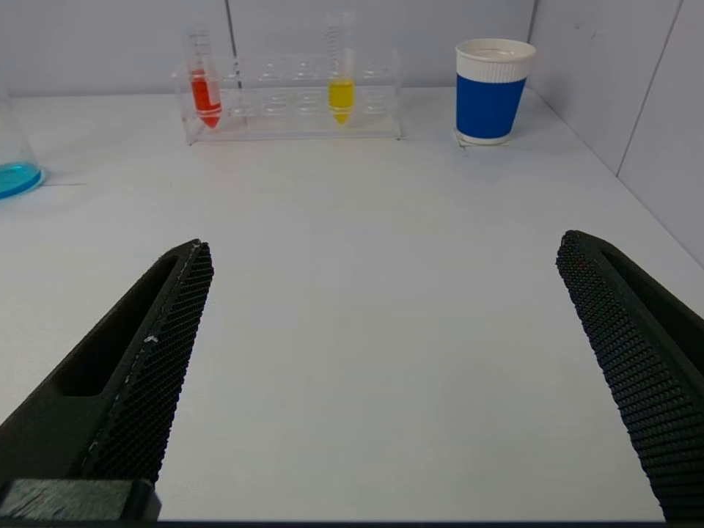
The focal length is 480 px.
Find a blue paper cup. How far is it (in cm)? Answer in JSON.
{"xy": [493, 59], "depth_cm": 44.2}
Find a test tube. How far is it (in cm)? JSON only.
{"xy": [202, 75], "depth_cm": 49.7}
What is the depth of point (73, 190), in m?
0.448
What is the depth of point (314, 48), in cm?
64.3
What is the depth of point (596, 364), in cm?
27.0
